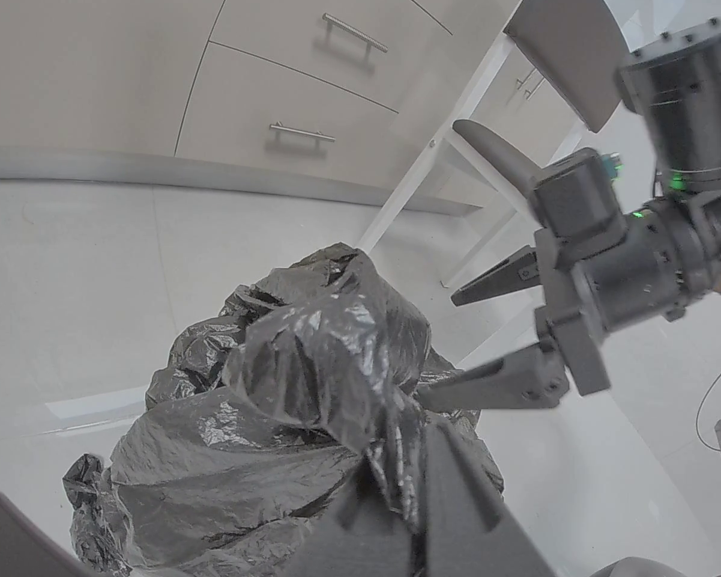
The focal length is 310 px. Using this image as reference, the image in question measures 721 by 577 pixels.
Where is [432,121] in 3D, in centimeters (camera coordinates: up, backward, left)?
(44.9, -74.4, -18.4)

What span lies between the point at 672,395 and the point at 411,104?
4.638 feet

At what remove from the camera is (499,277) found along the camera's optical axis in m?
0.211

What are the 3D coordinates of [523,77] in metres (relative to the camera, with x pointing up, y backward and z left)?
(0.635, -0.722, -0.475)

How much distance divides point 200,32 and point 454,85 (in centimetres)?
59.0

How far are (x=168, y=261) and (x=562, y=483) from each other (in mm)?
989

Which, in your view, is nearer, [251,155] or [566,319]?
[566,319]

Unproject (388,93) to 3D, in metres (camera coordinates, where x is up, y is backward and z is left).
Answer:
(0.433, -0.611, -0.052)

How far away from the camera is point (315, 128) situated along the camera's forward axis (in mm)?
615

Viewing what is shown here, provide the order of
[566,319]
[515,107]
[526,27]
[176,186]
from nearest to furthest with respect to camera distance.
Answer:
[566,319], [526,27], [176,186], [515,107]

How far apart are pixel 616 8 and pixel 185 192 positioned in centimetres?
173.1

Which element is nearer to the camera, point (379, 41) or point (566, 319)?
point (566, 319)

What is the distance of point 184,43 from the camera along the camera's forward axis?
0.360 m

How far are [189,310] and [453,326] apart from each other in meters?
0.628

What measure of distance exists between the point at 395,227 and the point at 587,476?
0.966 m

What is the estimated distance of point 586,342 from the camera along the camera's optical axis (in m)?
0.106

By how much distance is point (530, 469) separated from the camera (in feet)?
1.965

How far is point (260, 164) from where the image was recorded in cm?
63.0

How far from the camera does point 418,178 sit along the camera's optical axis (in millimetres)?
568

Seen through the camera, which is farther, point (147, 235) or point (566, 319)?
point (147, 235)

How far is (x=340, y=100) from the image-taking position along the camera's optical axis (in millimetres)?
580

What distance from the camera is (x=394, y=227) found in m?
1.007

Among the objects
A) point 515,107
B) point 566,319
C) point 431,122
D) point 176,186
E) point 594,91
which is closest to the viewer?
point 566,319
